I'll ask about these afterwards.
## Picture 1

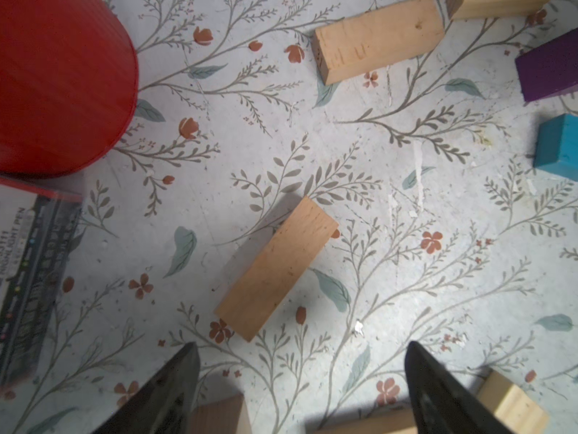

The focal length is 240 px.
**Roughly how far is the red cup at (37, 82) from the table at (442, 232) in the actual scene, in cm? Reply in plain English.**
Somewhere around 20.6 centimeters.

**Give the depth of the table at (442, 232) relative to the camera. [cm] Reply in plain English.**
Roughly 14.7 centimeters.

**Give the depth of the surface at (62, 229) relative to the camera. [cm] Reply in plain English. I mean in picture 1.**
Close to 13.4 centimeters.

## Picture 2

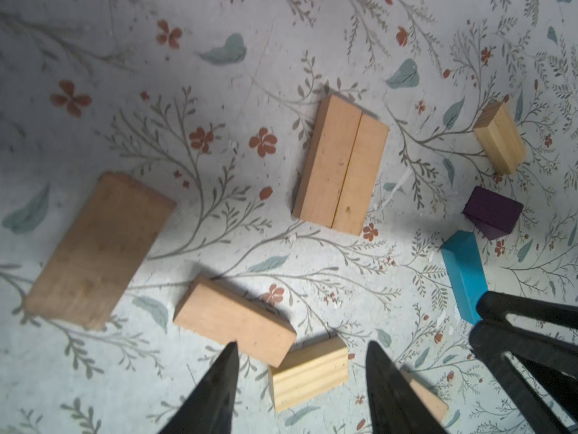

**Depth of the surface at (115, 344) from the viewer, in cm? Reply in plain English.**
Estimated at 14.3 centimeters.

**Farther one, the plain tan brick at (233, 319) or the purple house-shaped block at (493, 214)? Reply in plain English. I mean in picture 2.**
The purple house-shaped block is the more distant one.

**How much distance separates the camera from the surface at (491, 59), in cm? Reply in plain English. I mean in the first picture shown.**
Estimated at 15.5 centimeters.

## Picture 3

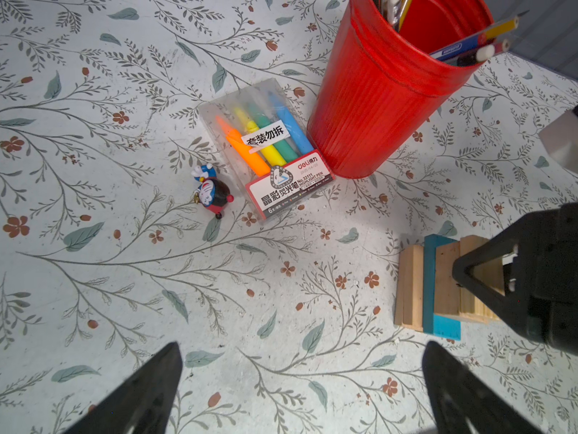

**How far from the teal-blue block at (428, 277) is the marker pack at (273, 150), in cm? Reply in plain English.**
Approximately 20.0 centimeters.

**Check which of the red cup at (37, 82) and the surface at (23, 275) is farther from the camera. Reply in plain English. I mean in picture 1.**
Farther: the surface at (23, 275)

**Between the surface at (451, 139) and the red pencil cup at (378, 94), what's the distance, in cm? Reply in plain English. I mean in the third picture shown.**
I'd say 22.8 centimeters.

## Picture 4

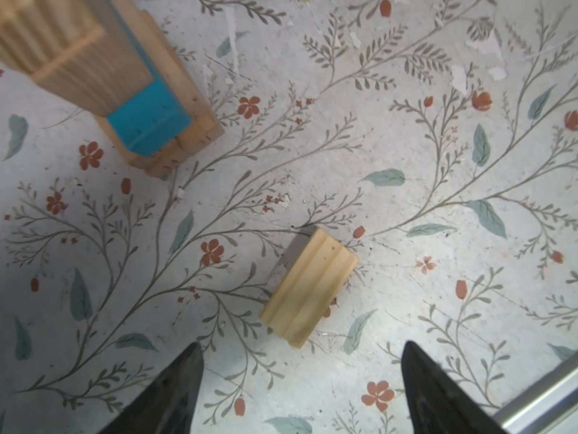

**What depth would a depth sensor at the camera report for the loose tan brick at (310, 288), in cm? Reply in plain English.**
Estimated at 13.7 centimeters.

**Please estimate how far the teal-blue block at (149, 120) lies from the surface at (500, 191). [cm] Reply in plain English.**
I get 19.7 centimeters.

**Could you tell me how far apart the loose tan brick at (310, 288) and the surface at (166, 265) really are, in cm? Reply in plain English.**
I get 9.2 centimeters.

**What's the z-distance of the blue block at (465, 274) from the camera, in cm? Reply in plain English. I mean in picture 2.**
It's about 21.8 centimeters away.

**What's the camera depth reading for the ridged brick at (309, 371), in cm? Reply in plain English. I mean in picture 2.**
It's about 17.4 centimeters away.

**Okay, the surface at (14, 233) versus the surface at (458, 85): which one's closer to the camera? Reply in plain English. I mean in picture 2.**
Pretty sure it's the surface at (14, 233).

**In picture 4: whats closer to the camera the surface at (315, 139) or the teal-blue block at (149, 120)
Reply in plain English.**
Closer: the teal-blue block at (149, 120)

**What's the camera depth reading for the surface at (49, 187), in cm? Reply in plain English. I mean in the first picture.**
14.3 centimeters or so.

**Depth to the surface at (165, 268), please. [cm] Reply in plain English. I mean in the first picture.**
I'd estimate 14.3 centimeters.

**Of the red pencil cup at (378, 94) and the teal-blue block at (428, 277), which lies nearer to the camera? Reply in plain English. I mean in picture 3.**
That's the red pencil cup.

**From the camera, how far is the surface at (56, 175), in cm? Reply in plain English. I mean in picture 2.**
The surface at (56, 175) sits about 12.3 centimeters away.

